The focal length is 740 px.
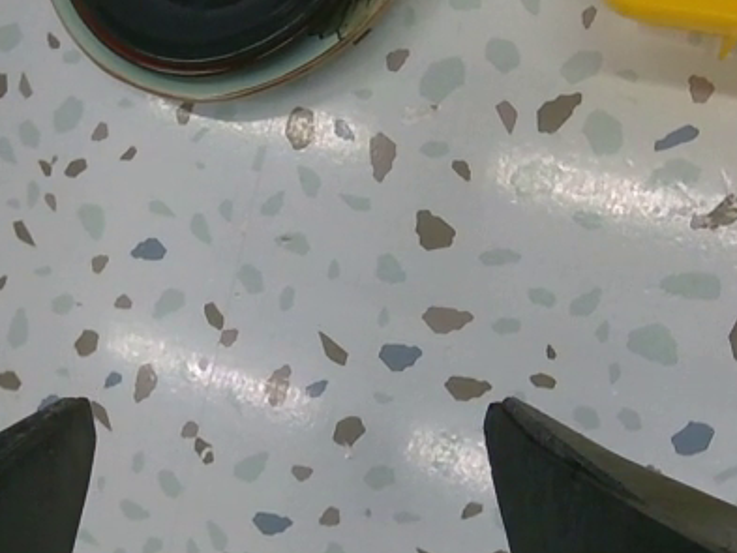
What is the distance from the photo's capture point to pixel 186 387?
1.166 ft

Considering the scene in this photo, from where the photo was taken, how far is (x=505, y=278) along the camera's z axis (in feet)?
1.046

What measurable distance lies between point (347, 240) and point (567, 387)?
113 millimetres

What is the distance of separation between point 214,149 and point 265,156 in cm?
2.6

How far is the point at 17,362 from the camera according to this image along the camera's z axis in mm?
381

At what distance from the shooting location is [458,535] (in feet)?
1.060

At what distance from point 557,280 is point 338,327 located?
97 mm

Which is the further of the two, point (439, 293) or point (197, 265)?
point (197, 265)

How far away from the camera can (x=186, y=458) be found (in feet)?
1.167

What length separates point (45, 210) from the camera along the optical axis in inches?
14.81

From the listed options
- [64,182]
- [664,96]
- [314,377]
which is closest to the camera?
[664,96]

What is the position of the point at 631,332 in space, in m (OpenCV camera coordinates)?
(0.105, 0.023, 0.307)

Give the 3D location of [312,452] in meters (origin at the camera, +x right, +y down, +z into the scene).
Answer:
(-0.027, 0.082, 0.340)

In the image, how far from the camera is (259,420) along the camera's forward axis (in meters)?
0.346

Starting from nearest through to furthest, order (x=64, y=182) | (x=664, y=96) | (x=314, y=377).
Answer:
(x=664, y=96), (x=314, y=377), (x=64, y=182)

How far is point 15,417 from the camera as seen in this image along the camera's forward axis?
0.381 metres

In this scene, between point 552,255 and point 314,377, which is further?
point 314,377

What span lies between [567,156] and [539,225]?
3.0cm

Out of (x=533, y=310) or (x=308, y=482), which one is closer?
(x=533, y=310)

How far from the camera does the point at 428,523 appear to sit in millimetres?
326

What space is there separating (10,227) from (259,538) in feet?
0.693

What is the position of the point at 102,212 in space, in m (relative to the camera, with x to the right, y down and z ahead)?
(-0.136, -0.033, 0.367)

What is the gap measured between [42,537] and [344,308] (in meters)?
0.230
